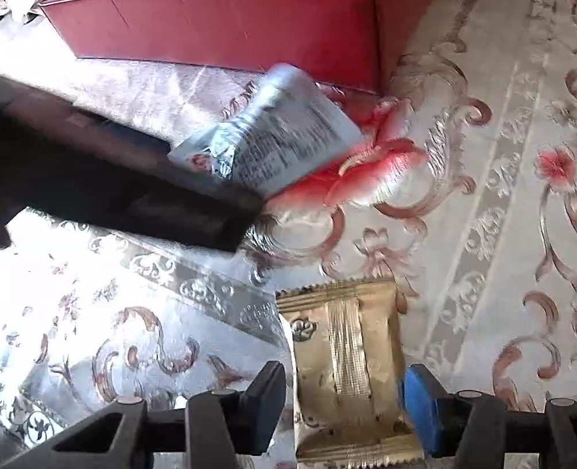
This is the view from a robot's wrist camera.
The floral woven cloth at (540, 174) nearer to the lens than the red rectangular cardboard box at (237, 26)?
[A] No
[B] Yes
[B] Yes
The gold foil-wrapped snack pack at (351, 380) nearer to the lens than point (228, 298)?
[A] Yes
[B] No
[A] Yes
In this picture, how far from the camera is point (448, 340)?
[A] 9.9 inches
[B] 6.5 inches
[B] 6.5 inches
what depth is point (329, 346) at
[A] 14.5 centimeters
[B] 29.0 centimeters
[A] 14.5 centimeters
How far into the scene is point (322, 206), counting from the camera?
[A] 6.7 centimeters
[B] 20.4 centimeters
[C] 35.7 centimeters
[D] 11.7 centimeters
[B] 20.4 centimeters
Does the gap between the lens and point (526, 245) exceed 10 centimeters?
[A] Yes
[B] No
[A] Yes
